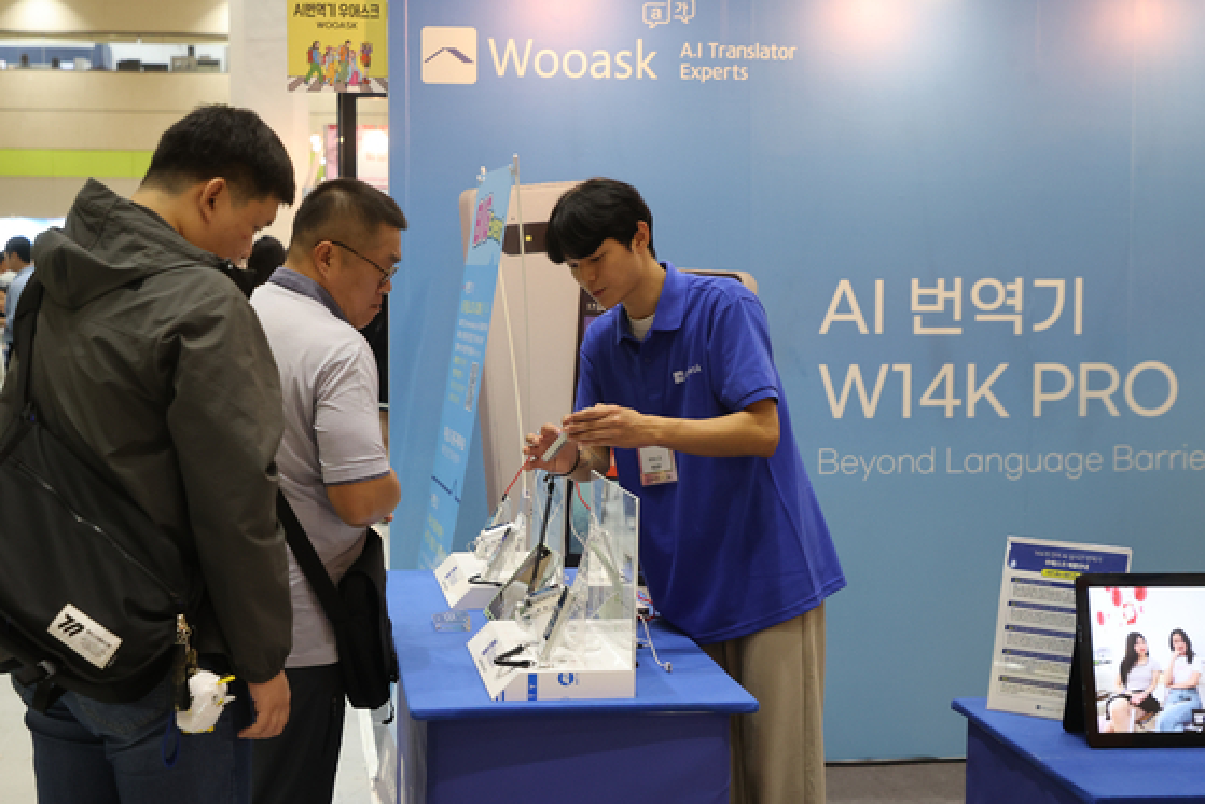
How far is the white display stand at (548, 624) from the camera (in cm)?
172.9
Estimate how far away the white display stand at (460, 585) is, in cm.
227.7
